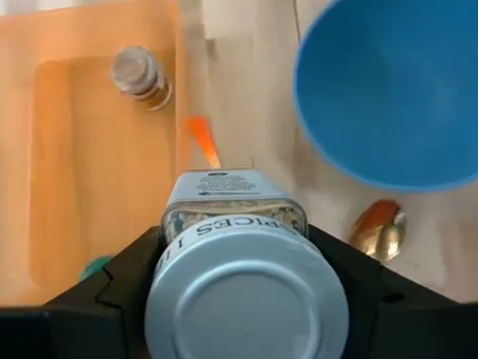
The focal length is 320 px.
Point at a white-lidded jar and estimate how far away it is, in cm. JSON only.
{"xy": [247, 302], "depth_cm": 6.7}
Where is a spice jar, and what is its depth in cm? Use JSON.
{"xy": [138, 76], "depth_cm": 26.1}
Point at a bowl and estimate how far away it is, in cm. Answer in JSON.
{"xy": [403, 84], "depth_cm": 26.5}
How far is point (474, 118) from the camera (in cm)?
23.9
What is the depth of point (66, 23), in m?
0.32
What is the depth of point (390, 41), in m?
0.26
